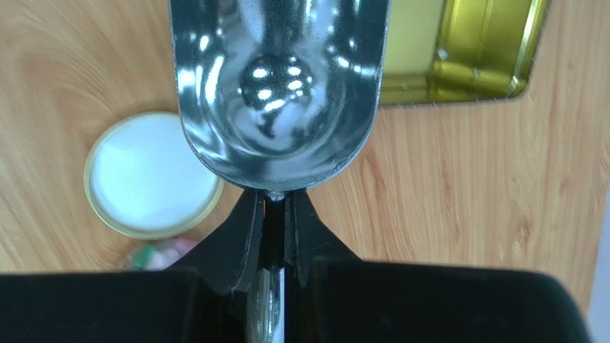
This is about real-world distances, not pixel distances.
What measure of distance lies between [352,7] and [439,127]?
282mm

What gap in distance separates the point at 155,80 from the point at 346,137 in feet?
0.551

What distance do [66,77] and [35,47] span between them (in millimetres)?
21

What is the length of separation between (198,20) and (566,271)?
0.637 meters

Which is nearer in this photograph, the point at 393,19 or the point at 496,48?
the point at 393,19

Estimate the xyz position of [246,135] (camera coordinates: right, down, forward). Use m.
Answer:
(-0.016, -0.010, 0.111)

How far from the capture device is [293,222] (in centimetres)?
10.6

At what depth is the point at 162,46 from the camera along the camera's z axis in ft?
0.771

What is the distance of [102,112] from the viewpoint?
0.233 metres

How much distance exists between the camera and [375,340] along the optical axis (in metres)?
0.032

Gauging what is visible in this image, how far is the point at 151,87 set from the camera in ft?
0.790

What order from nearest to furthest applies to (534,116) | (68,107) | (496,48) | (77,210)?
(68,107), (77,210), (496,48), (534,116)

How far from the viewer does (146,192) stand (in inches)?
10.34

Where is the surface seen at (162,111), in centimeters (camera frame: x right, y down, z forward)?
(-8.9, -3.7, 24.9)

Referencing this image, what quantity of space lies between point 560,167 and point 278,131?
18.75 inches

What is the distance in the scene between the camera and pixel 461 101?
313 mm

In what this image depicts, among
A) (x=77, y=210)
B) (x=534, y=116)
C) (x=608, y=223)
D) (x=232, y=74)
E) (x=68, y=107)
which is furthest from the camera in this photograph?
(x=608, y=223)

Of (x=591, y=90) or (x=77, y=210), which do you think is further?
(x=591, y=90)

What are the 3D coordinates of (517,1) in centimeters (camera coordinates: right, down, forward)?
(15.9, -12.8, 31.5)

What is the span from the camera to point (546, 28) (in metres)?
0.387

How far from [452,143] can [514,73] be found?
0.082 m

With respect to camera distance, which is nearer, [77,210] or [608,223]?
[77,210]

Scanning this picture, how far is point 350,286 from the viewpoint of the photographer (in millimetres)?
34
